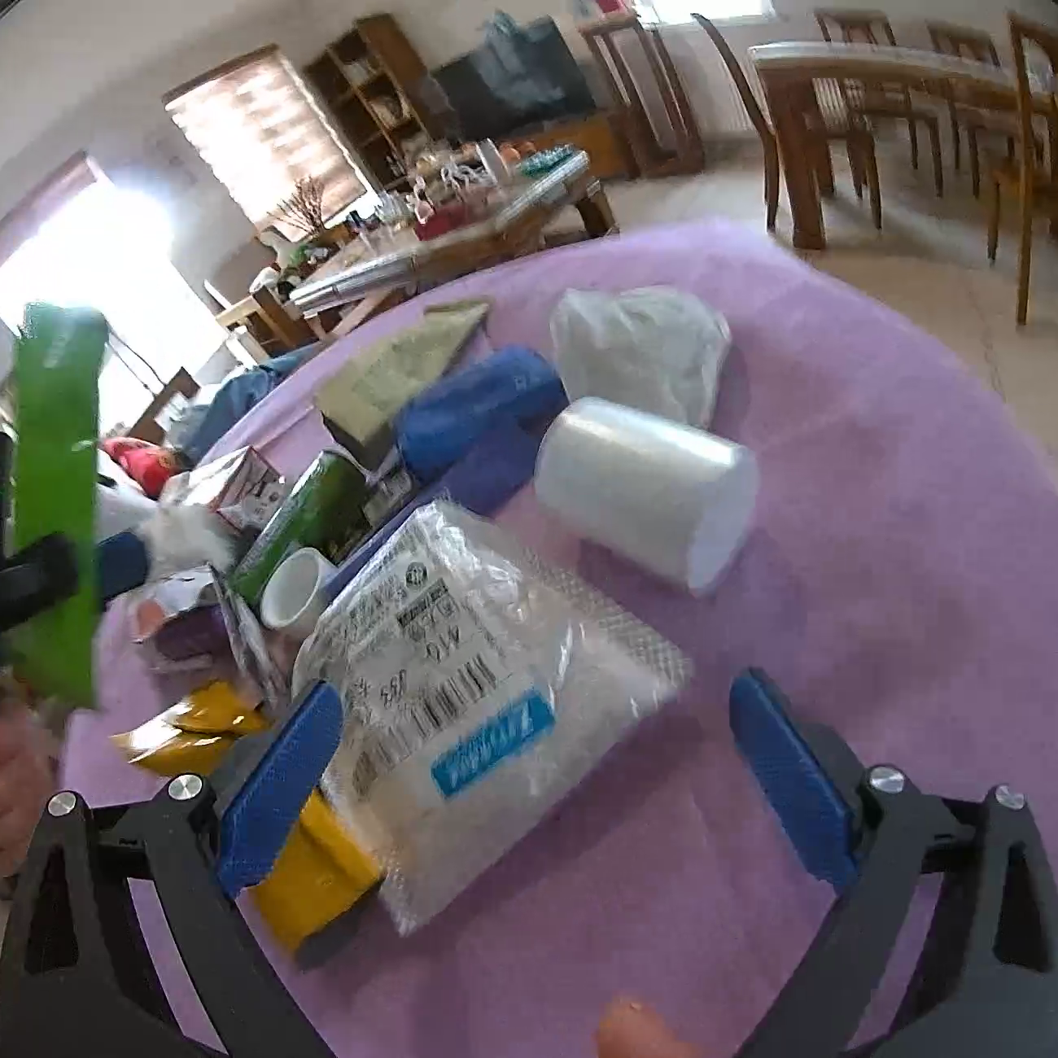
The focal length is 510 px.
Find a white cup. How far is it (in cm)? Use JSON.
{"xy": [657, 490], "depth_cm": 11.3}
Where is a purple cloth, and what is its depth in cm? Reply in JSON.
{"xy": [911, 585], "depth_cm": 9.7}
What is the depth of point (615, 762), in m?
0.111
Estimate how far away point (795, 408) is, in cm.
14.0
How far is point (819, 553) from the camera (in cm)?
11.5
